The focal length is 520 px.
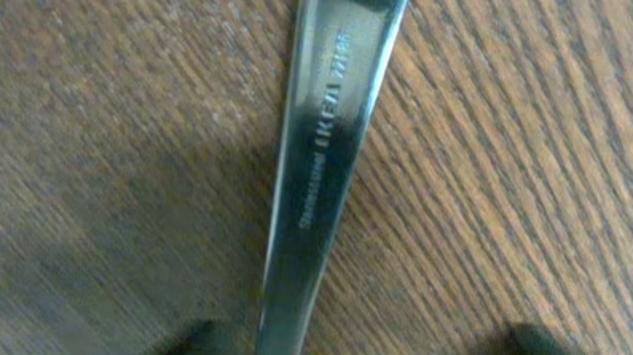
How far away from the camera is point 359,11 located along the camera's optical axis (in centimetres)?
7.5

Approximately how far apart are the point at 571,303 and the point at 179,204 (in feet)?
0.237

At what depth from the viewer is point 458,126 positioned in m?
0.080

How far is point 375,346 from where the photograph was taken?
101 millimetres

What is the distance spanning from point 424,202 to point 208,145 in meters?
0.038

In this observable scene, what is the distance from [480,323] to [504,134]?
0.037 meters

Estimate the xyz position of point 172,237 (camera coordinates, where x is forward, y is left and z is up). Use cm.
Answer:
(9.9, 2.6, -1.1)

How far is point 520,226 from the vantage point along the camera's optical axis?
0.279 feet

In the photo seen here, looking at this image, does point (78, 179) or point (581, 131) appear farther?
point (78, 179)

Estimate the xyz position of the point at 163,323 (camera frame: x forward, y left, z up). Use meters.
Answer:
(0.108, 0.030, -0.029)

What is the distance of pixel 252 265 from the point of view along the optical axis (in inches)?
3.85

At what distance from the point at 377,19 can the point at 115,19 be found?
0.042 m

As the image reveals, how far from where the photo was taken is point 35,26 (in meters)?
0.087

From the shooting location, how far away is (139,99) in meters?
0.089

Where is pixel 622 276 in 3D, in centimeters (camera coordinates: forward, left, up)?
(8.5, -5.3, -1.7)

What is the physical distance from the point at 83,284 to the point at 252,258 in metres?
0.037

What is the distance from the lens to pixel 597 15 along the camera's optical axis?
2.73 inches

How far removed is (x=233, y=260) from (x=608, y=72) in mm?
71

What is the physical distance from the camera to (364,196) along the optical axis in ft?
0.289

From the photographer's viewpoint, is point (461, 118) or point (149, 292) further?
point (149, 292)
